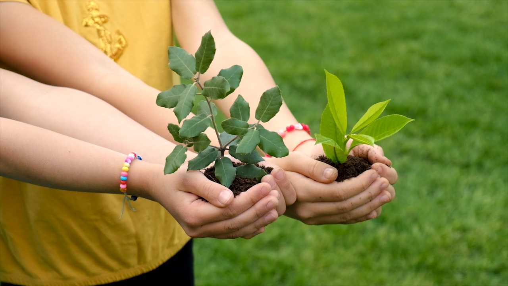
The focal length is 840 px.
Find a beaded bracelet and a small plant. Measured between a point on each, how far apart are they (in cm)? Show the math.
Beaded bracelet: at (124, 180), depth ~ 93.4 cm
Small plant: at (206, 118), depth ~ 89.4 cm
Difference across the image ~ 11.6 cm
Depth difference = 93.4 - 89.4 = 4.0 cm
Distance = sqrt(difference across the image**2 + depth difference**2) = sqrt(11.6**2 + 4.0**2) = 12.3 cm
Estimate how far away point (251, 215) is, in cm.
92.0
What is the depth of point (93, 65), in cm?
107.1
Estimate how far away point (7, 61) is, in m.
1.07
